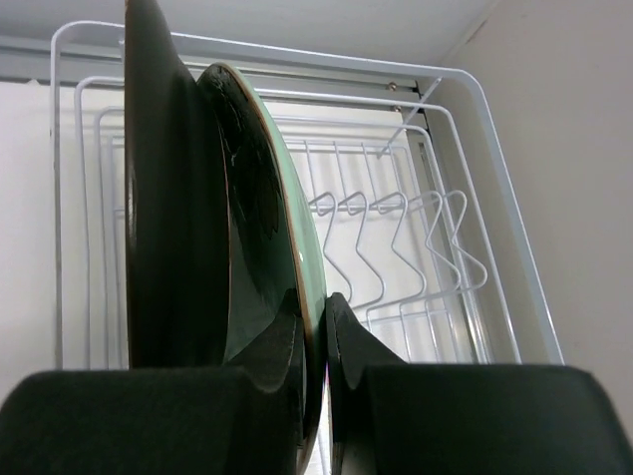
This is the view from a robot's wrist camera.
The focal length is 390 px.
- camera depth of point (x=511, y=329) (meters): 0.391
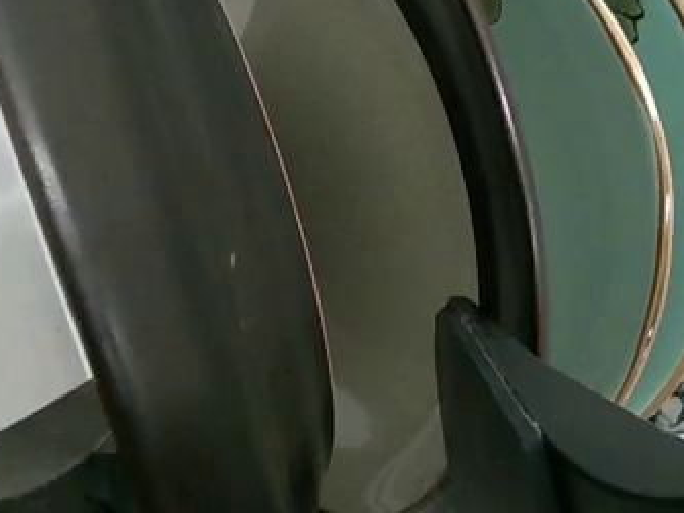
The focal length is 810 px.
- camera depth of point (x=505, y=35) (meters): 0.213
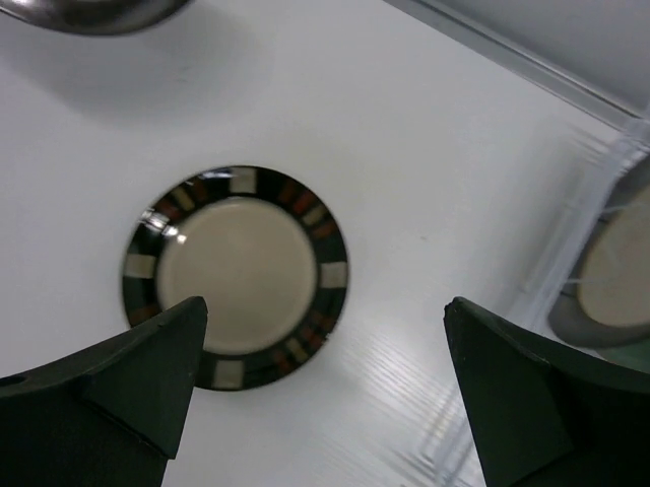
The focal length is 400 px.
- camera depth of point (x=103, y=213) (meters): 0.426
